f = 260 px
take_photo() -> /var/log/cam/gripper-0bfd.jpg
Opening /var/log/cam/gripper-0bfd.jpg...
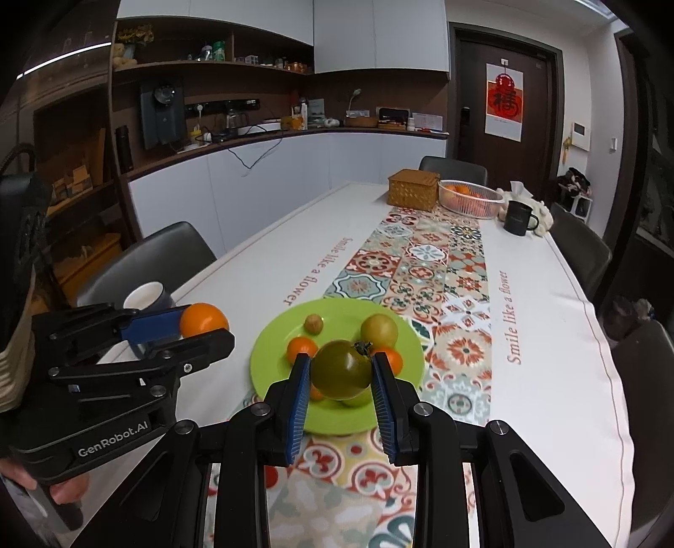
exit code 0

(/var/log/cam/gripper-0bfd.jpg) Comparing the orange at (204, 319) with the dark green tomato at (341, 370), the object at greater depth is the orange.
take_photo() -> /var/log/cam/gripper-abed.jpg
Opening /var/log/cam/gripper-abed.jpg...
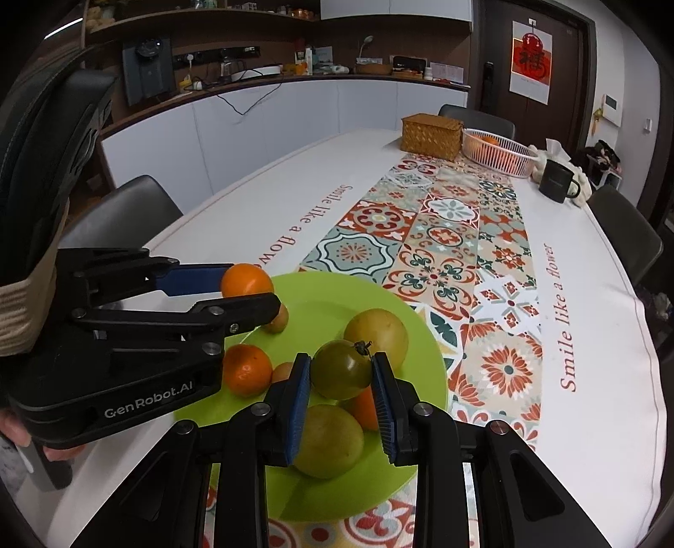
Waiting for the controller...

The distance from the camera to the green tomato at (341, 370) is 103 mm.
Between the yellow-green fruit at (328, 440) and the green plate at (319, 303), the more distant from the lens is the green plate.
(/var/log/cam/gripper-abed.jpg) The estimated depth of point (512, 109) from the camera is 1283 mm.
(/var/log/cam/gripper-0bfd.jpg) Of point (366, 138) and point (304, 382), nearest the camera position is point (304, 382).
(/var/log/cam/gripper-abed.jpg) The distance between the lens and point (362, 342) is 113 mm.
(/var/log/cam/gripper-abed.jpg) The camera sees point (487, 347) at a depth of 214 mm.
